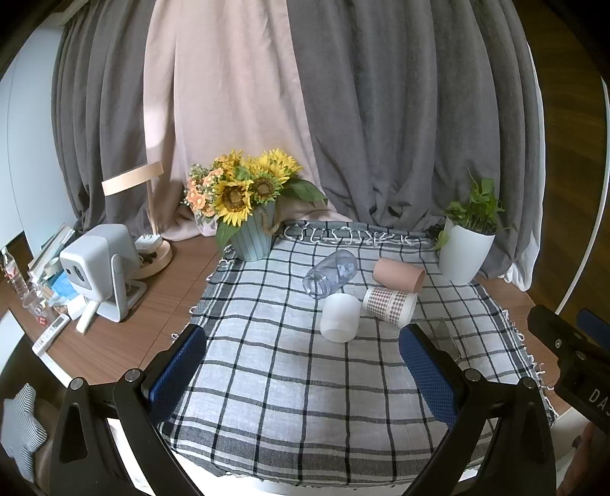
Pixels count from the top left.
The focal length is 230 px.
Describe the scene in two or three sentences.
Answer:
Several cups lie on a black-and-white checked cloth spread over a wooden surface, with a vase of sunflowers and a potted green plant behind them. A lamp and a white device on a stand are on the left, and grey and pale pink curtains hang at the back. Dark gripper parts with blue pads reach in from the bottom of the view.
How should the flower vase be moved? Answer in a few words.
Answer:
Grip the vase body, keep it upright.
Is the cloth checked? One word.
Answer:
Yes
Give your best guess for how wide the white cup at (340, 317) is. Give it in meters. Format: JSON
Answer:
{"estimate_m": 0.064}
